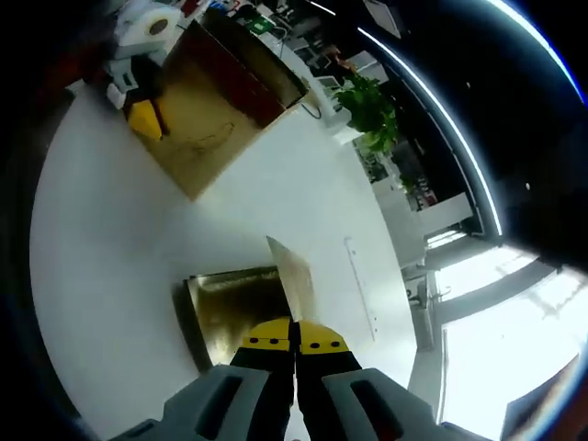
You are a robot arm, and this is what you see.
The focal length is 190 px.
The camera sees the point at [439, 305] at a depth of 6.1 ft.
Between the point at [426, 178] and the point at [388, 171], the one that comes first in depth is the point at [388, 171].
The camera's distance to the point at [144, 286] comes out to 0.4 ft.
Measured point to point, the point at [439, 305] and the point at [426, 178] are 12.7 ft apart.
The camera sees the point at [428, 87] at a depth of 8.3 ft.
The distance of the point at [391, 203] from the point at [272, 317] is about 3.5 ft.
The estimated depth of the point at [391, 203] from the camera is 3.5 ft.
